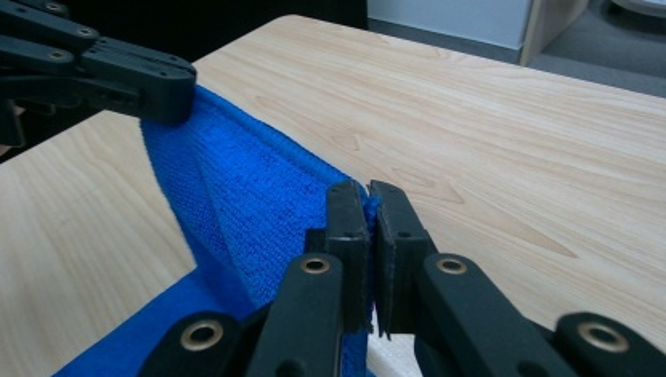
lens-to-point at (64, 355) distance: 8 inches
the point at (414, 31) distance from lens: 64 inches
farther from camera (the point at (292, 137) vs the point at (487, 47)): the point at (487, 47)
